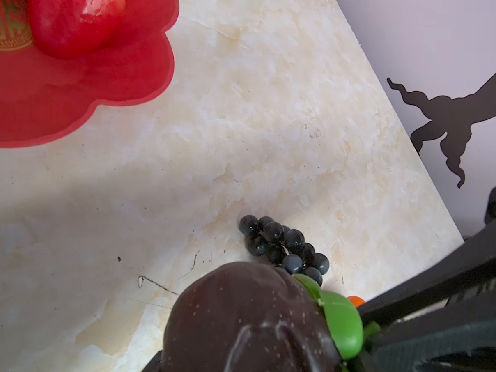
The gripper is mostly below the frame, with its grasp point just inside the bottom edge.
Sideways, where's the dark brown fruit seen at x=244, y=359 compared to the fingertips in centimeters?
0.3 cm left
